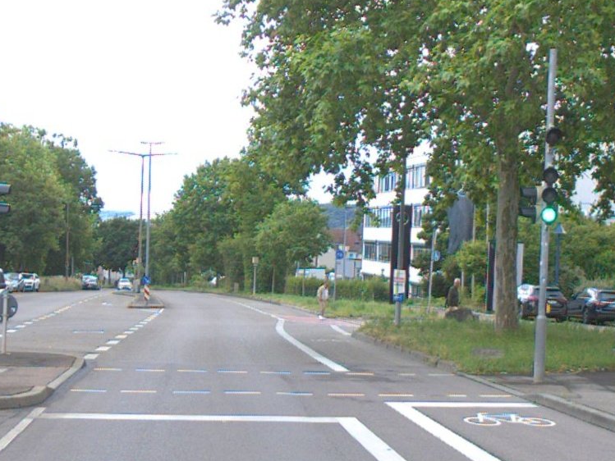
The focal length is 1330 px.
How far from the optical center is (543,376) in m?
20.3

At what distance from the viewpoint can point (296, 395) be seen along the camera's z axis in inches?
681

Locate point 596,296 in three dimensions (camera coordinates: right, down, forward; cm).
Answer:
(1178, 260, 5515)

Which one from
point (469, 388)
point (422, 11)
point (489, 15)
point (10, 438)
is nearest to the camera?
point (10, 438)

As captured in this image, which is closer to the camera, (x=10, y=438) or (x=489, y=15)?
(x=10, y=438)

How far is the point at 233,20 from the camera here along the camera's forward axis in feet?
93.0

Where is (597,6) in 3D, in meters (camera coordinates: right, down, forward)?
(5.22, -3.86, 24.54)

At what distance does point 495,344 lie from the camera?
83.3 ft

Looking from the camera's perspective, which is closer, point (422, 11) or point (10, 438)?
point (10, 438)

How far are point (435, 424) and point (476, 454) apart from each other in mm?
2346

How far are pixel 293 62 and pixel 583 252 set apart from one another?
4346 centimetres

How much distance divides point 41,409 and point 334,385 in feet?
17.7

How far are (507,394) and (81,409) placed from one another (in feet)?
20.1

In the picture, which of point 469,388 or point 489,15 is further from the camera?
point 489,15

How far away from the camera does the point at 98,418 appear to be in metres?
14.1

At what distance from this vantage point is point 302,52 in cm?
2882

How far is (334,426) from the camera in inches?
544

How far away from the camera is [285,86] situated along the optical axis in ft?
92.1

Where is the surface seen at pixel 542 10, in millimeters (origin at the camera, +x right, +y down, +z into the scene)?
(3953, -3543, 22914)

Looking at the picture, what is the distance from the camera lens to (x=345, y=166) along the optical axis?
34.9m

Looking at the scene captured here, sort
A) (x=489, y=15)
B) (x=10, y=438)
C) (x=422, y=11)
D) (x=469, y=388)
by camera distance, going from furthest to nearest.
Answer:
(x=422, y=11)
(x=489, y=15)
(x=469, y=388)
(x=10, y=438)

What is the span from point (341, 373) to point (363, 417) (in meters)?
6.58

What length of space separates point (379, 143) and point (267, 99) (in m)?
6.42
